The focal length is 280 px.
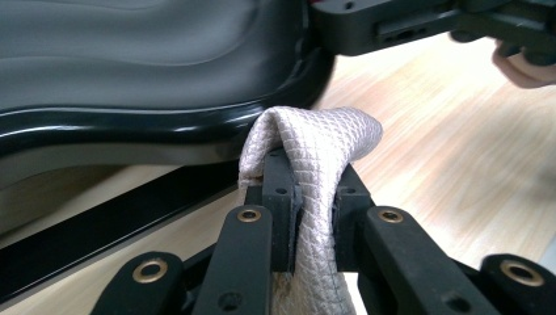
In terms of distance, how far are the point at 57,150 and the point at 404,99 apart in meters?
0.265

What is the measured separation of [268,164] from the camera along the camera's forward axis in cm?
9.4

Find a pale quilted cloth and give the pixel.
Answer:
(315, 151)

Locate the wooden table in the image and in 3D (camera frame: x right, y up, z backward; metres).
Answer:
(446, 151), at (0.149, 0.005, -0.247)

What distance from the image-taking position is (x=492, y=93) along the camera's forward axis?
0.287 m

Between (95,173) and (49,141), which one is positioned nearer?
(49,141)

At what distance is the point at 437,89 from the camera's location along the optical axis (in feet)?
0.911

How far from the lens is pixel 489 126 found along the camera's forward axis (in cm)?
26.7

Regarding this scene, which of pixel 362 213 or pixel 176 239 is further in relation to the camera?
pixel 176 239

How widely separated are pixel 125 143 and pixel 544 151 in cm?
34.6

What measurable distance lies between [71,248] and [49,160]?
0.108m

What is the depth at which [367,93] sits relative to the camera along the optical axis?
0.262m

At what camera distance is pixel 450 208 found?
223mm

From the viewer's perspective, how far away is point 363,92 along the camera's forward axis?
0.262 metres

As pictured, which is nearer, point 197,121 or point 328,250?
point 328,250

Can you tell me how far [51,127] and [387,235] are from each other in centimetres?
10.2

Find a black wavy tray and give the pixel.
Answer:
[130,72]

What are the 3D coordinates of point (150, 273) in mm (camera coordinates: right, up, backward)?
(-28, -25, -61)

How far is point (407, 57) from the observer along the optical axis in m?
0.292

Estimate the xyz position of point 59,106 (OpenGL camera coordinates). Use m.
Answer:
(-0.071, 0.016, -0.092)
